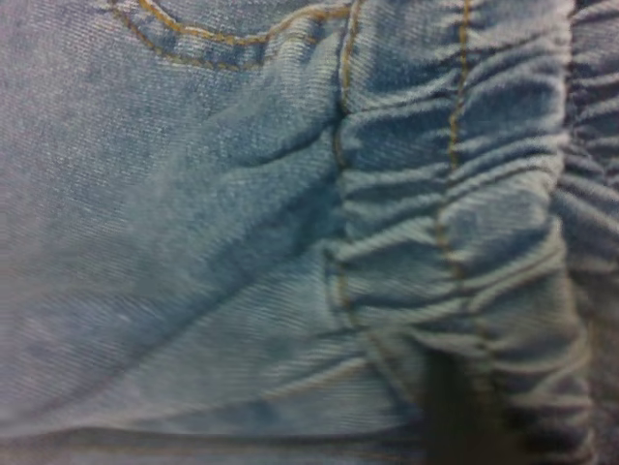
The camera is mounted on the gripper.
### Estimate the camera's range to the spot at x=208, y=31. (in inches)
Approximately 6 inches.

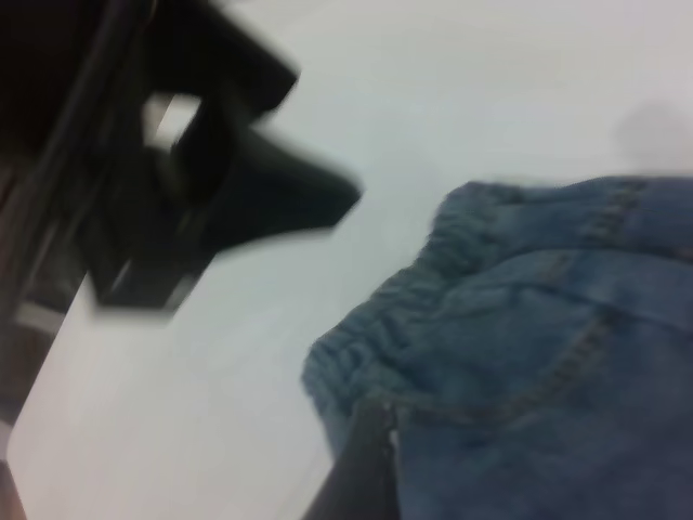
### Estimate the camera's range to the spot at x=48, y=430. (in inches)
Approximately 27 inches.

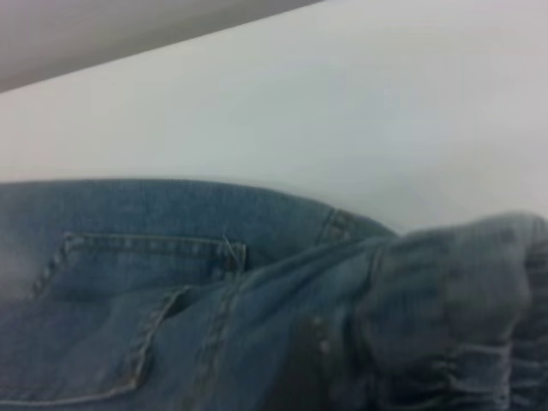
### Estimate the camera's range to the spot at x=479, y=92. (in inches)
Approximately 9 inches.

